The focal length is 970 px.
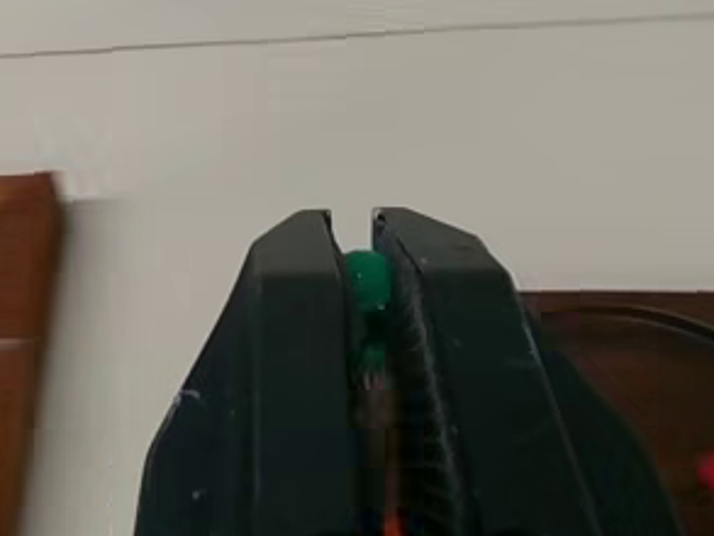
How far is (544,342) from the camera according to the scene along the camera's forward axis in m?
0.076

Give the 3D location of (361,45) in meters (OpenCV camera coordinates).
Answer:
(0.001, -0.059, 0.249)

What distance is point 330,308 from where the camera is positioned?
0.247ft

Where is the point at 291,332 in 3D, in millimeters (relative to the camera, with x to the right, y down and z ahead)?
(-5, 5, 73)

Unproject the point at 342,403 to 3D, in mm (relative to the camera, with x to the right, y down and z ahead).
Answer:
(-1, 9, 67)

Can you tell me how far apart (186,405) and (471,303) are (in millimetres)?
24

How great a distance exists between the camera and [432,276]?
80 millimetres

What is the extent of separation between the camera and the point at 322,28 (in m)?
0.252

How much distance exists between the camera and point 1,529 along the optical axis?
15.6 centimetres

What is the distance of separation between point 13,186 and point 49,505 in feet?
0.217

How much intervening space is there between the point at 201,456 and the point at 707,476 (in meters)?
0.127

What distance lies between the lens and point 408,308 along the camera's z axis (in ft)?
0.262

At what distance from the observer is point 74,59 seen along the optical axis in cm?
24.0

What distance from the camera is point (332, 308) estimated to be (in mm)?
75

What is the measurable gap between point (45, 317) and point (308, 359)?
12.7 cm

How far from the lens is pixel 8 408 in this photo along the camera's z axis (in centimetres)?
16.7
